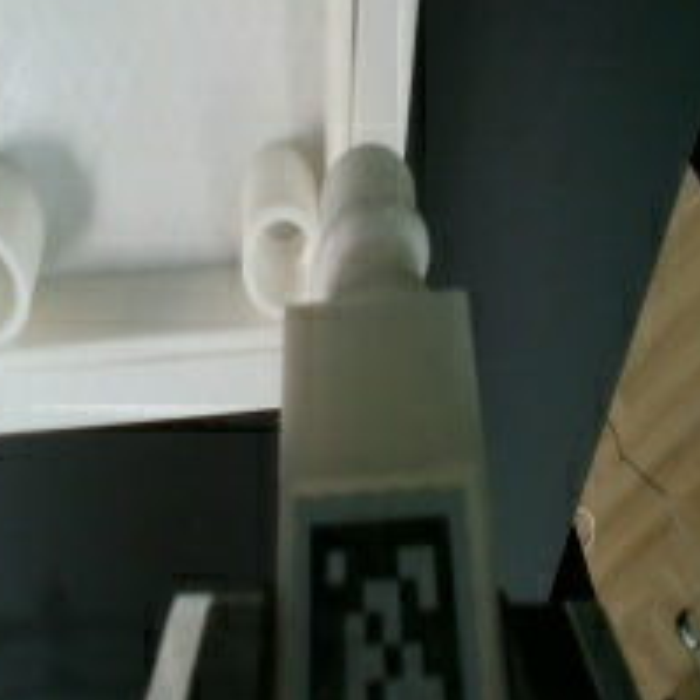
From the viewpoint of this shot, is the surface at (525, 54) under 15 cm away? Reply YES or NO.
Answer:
NO
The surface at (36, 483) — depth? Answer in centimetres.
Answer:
It's 29.2 cm away.
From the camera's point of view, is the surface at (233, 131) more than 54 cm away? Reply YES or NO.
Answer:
NO
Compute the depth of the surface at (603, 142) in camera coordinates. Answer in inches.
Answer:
Its depth is about 10.2 in.
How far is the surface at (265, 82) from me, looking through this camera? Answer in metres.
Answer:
Its depth is about 0.221 m.
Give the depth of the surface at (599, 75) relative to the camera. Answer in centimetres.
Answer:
Close to 24.4 cm.
